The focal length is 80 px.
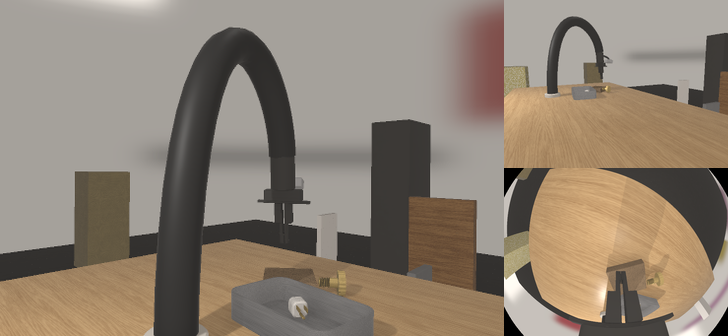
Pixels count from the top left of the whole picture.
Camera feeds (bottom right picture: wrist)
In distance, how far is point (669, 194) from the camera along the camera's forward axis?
0.722 meters

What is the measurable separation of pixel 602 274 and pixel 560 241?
0.570ft

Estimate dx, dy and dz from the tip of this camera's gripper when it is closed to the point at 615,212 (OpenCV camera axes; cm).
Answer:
(-0.9, -13.9, 3.2)

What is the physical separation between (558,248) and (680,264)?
456 mm

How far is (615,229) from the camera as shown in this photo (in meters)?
0.191

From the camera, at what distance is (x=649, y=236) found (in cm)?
19.7

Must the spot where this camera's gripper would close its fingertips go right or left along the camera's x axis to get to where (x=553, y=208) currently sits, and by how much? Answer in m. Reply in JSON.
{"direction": "left", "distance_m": 0.206}

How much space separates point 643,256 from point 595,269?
0.150 metres

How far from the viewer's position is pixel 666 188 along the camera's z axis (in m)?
0.691

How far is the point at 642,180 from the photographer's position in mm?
673

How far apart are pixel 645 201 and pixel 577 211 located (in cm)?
18.4

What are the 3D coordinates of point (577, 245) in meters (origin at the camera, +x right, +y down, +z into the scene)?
(-0.113, -0.018, 0.204)

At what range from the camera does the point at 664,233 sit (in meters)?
0.194

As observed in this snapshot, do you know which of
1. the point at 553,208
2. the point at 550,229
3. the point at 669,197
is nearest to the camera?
the point at 553,208

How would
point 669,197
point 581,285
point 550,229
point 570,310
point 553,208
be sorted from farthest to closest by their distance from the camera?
point 669,197 > point 570,310 > point 581,285 > point 550,229 > point 553,208

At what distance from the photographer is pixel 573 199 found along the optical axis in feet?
0.516

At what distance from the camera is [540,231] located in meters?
0.182

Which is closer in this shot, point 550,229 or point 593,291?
point 550,229

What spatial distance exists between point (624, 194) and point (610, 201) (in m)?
0.041

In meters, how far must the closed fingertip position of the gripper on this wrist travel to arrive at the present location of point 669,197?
1.278

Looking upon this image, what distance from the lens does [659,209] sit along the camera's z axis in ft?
0.555

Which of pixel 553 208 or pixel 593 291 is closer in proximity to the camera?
pixel 553 208

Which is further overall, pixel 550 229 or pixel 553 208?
pixel 550 229

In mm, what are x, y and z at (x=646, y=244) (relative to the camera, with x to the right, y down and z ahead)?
(85, -21, 205)

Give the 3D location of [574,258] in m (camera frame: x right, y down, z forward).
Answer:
(-0.128, 0.020, 0.218)

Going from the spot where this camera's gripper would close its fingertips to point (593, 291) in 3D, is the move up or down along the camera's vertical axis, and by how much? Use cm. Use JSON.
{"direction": "down", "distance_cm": 11.2}

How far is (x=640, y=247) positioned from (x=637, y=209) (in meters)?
0.102
